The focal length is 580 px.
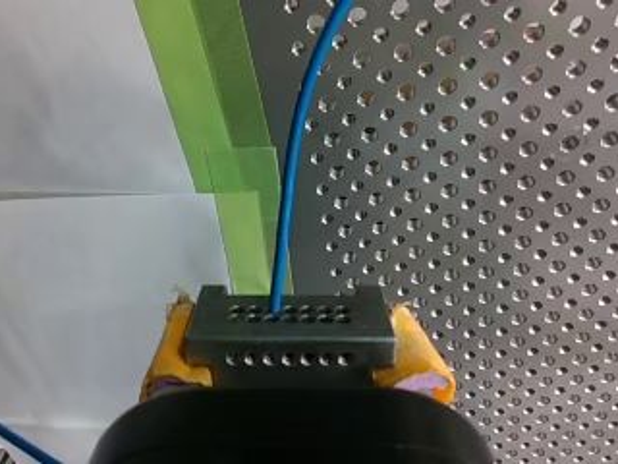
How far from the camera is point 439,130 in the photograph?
12.27 inches

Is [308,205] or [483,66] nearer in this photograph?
[483,66]

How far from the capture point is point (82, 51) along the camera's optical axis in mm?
300

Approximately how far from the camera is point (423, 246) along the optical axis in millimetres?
353

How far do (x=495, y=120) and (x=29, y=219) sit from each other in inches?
11.24

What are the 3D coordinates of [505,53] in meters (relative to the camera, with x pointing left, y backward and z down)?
(-0.094, -0.288, -0.086)

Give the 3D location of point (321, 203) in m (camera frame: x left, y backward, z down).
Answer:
(-0.007, -0.341, -0.016)

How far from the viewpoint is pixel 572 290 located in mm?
365

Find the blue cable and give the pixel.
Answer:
[294, 157]

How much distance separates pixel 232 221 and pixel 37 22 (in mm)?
147

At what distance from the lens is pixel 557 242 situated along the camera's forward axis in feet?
1.144

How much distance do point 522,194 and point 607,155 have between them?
45 millimetres

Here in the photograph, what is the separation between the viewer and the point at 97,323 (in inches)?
16.74

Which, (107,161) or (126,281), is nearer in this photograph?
(107,161)

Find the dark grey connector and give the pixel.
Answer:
(290, 329)

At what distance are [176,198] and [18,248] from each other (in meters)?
0.125

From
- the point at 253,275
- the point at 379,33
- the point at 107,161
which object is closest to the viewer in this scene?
the point at 379,33

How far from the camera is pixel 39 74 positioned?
0.309 meters

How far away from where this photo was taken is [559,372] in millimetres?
408
